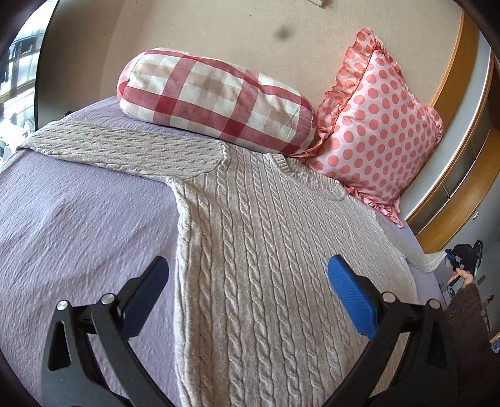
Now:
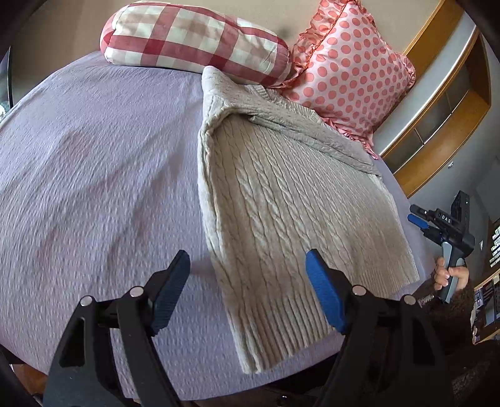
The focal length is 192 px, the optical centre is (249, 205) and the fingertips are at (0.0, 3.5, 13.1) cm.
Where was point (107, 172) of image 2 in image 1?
[89, 265]
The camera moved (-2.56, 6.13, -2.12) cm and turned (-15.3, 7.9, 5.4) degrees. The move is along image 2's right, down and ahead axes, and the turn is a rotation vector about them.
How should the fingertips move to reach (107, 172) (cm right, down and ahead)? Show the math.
In image 1: (89, 265)
Lens distortion: too large to triangulate
Depth by eye ≈ 12.5 cm
Right of the camera ≈ -11.7 cm
Down from the camera ≈ -2.8 cm
From the fingertips = (right, down, depth) - fingertips = (-11.7, -2.8, 12.5) - (0.0, 3.5, 13.1) = (-11.7, -6.3, -0.6) cm
Would closing now pinch that exact spot? no
